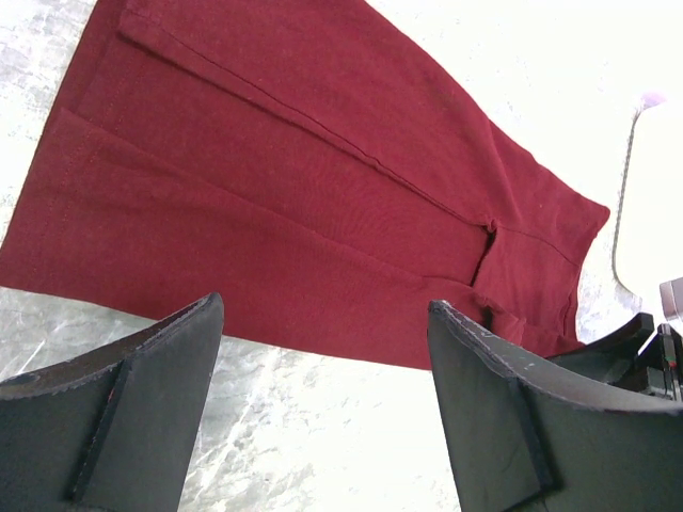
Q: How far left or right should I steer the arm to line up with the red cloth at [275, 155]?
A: Left by 3.9 centimeters.
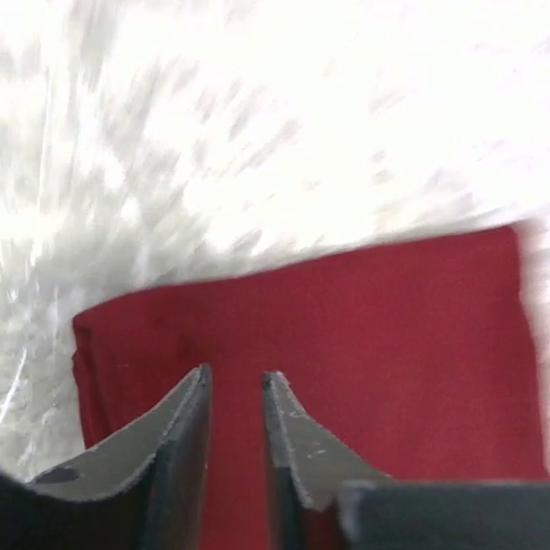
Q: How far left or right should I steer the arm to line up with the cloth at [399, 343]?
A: Right by 9.1 centimeters.
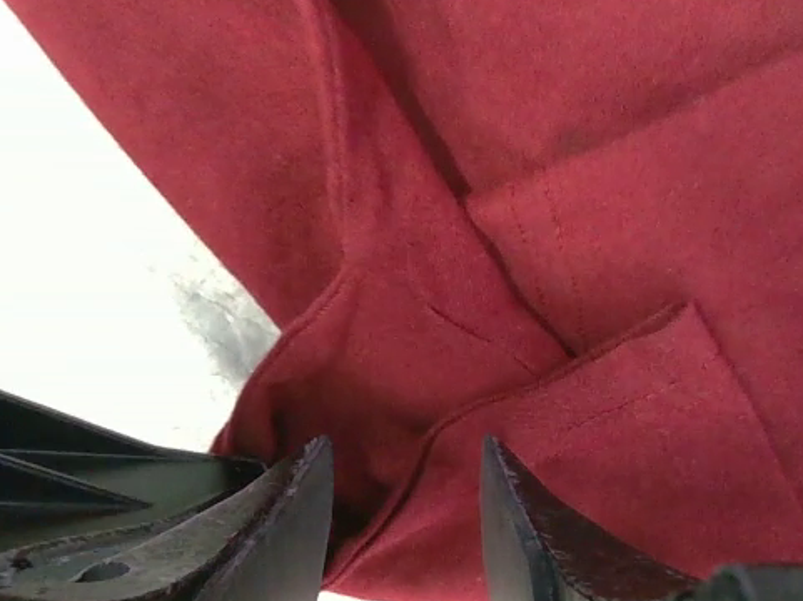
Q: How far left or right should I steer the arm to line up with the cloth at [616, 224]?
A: Right by 4.2 centimeters.
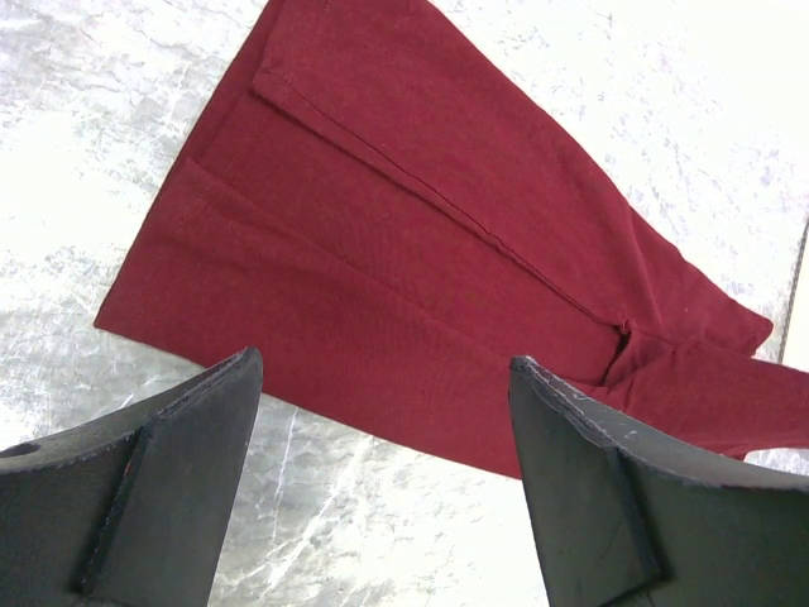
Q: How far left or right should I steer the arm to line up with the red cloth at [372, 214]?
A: Left by 1.5 centimeters.
